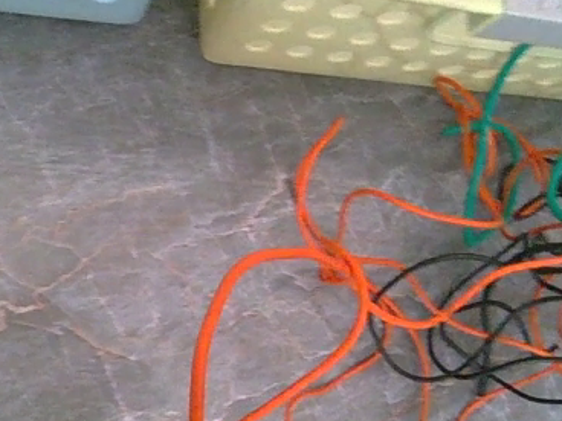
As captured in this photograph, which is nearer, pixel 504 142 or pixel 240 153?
pixel 240 153

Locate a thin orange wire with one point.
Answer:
(199,382)

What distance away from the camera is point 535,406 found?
0.813ft

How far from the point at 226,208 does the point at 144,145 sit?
36mm

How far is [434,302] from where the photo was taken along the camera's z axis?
0.238 m

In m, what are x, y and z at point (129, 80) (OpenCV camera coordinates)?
(-0.053, -0.045, 0.206)

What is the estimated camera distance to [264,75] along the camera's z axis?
226 mm

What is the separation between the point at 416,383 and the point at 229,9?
0.485ft

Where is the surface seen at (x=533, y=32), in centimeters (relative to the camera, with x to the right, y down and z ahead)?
(6.5, -4.6, 17.3)

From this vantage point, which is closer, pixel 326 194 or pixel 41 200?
pixel 41 200

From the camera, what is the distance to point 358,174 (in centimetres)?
23.4

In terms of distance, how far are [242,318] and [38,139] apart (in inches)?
3.58

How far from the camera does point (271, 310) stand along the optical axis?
0.211m

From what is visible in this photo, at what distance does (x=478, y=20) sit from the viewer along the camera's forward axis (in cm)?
16.7

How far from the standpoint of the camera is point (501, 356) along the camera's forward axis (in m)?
0.246

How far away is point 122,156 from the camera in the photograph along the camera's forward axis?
20.0cm

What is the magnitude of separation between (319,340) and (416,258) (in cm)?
5.1
